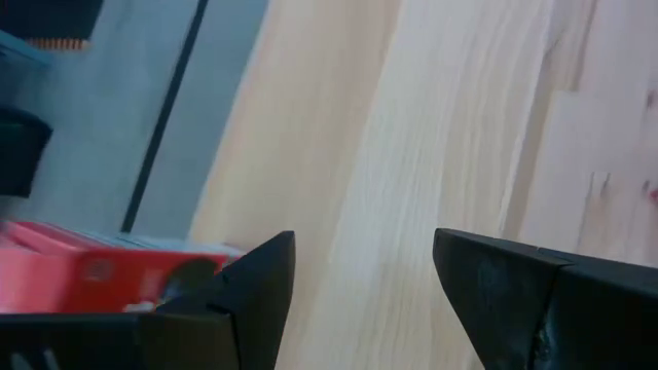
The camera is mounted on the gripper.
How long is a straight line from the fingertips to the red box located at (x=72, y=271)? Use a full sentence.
From the end effector fingertips to the red box located at (x=72, y=271) it is 92 mm.

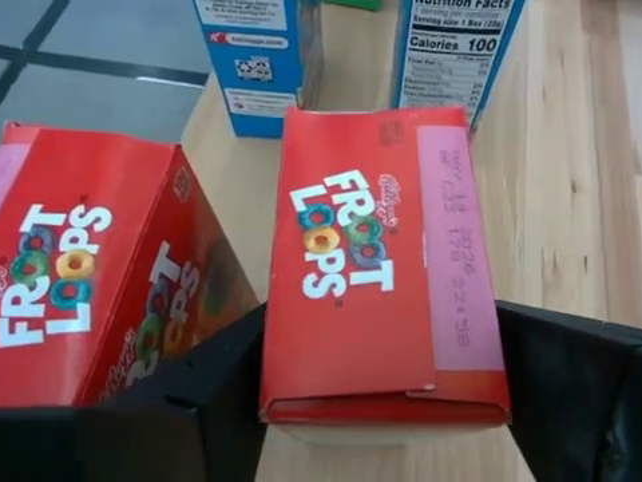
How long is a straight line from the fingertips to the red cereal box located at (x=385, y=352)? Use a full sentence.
From the end effector fingertips to the red cereal box located at (x=385, y=352) it is 34 mm.

